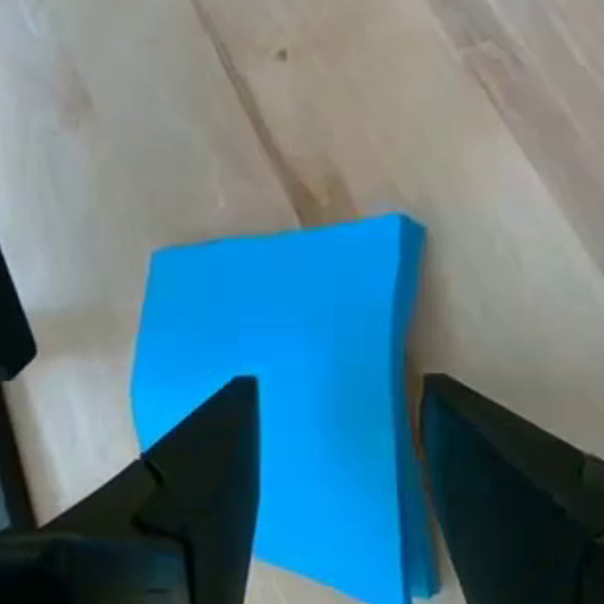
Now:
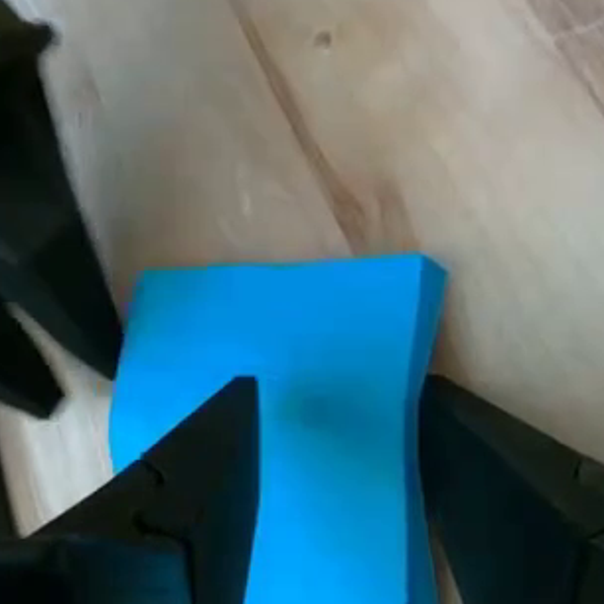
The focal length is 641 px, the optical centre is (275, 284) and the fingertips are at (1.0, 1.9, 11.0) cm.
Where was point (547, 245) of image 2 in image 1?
[462, 225]
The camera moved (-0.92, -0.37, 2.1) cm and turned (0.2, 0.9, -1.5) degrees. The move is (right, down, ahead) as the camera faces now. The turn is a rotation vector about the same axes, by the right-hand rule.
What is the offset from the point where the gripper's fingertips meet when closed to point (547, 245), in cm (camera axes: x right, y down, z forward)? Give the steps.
In image 1: (462, 225)
Lens distortion: small
With the camera's turn undone = (462, 225) rotated by (-0.2, -0.9, 1.5) degrees = (453, 232)
Shift in x = 453 - 547 = -94 px
Pixels from centre = 453 - 275 = 178 px
Depth = (focal length * move right - pixels from centre * move ahead) / shift = (641 * (-0.92) - 178 * 2.1) / (-94) = (-589.72 - 373.8) / (-94) = -963.52 / (-94) = 10.3 cm
Right of the camera = (x - centre x) * depth / focal length = (547 - 275) * 10.3 / 641 = 4.4 cm
Down from the camera = (y - centre y) * depth / focal length = (245 - 284) * 10.3 / 641 = -0.6 cm
From the fingertips = (right, down, depth) - fingertips = (4.4, -0.6, 10.3) - (1.0, 1.9, 11.0) = (3.4, -2.5, -0.7) cm
Between the fingers? no
